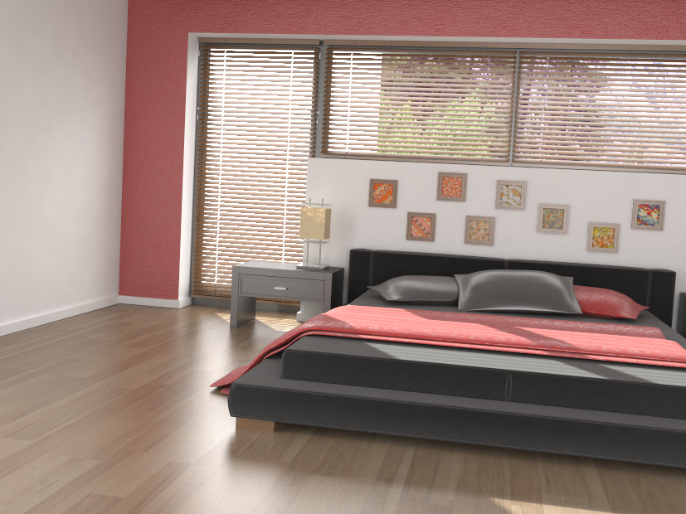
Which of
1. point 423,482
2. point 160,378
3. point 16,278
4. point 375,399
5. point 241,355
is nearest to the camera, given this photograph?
point 423,482

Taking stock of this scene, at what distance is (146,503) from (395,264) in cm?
305

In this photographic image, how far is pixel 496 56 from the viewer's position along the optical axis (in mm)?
5270

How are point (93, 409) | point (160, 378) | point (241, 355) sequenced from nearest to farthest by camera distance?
point (93, 409) → point (160, 378) → point (241, 355)

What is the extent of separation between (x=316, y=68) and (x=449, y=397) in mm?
3356

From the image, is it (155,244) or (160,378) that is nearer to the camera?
(160,378)

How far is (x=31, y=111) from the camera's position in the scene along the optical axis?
15.0 feet

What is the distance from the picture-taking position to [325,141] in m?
5.59

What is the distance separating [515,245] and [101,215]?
302cm

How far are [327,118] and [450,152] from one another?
0.97m

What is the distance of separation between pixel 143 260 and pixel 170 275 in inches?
9.7

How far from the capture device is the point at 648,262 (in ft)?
16.1

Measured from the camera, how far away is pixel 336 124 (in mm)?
5543

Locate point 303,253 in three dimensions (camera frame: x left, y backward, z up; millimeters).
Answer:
(291, -5390, 28)

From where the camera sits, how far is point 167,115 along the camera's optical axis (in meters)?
5.63

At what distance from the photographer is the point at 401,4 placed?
205 inches

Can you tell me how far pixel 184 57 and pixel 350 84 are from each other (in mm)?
1275

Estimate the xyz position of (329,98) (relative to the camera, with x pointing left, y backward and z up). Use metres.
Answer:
(0.10, -5.59, 1.21)

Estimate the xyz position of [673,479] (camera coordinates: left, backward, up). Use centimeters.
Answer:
(-119, -265, -80)

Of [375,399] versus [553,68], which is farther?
[553,68]

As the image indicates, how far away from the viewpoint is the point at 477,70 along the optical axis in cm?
532

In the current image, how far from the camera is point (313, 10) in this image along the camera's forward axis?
5333 millimetres

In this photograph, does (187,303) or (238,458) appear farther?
(187,303)
